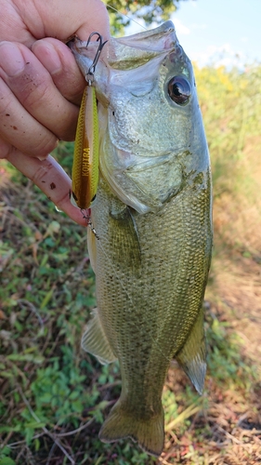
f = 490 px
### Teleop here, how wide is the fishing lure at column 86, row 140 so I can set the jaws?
About 1.0 centimetres

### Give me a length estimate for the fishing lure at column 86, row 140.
About 8.3 centimetres

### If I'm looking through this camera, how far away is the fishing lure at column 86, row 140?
About 22.9 centimetres

